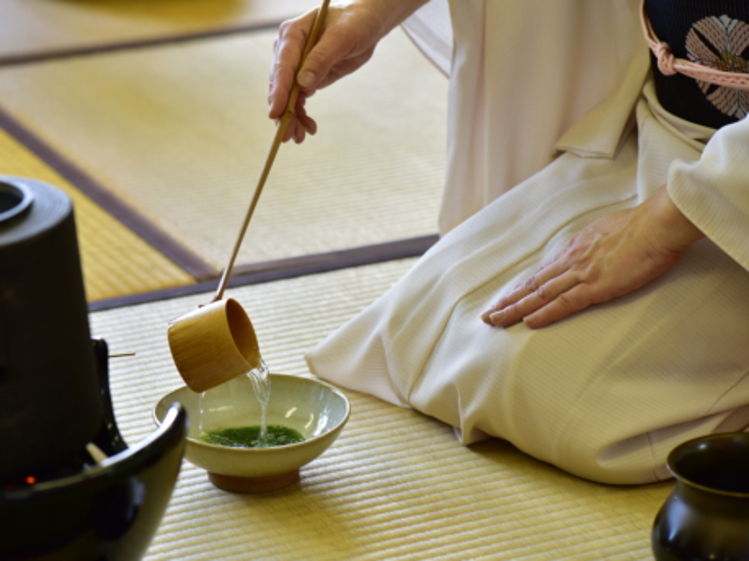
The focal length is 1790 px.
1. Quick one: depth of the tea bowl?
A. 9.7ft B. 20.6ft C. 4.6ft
C.
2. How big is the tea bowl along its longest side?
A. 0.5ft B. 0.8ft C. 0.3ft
A.
